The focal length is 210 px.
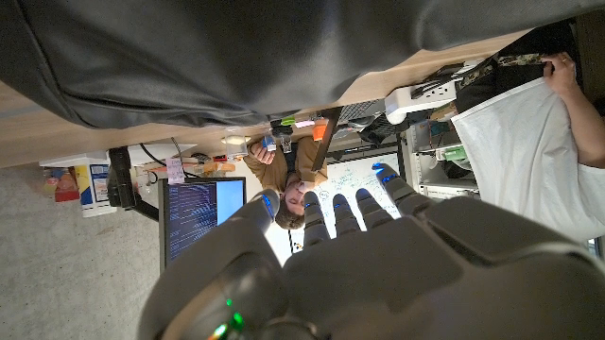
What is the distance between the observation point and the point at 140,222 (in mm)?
1386

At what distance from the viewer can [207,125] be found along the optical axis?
0.345m

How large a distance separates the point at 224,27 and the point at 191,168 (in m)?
1.478

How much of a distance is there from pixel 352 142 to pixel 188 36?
207.6 centimetres

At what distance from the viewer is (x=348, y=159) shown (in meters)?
2.081

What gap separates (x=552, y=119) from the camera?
84.4 cm

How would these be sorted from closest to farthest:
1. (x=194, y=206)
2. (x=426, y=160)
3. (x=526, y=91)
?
1. (x=194, y=206)
2. (x=526, y=91)
3. (x=426, y=160)

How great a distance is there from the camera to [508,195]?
43.02 inches

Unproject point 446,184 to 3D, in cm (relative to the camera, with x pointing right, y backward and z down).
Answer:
(127.7, -187.0, 3.4)

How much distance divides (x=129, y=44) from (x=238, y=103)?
0.079 m

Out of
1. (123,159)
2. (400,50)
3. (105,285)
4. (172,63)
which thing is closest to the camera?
(172,63)

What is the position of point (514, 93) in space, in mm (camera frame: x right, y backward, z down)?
(933, -925, -355)

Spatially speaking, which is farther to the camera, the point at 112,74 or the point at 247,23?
the point at 112,74

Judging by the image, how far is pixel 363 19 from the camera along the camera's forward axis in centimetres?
13.8

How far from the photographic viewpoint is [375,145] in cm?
201.5

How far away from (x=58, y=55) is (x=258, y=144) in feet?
2.816

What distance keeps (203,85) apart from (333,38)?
104mm

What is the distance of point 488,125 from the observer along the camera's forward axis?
107.3 centimetres

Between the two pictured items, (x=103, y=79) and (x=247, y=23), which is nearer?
(x=247, y=23)

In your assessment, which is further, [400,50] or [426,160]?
[426,160]

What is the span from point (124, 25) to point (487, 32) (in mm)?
249

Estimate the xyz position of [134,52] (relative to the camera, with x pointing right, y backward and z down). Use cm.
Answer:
(-10.8, -13.4, -7.5)

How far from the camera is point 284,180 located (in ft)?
4.497
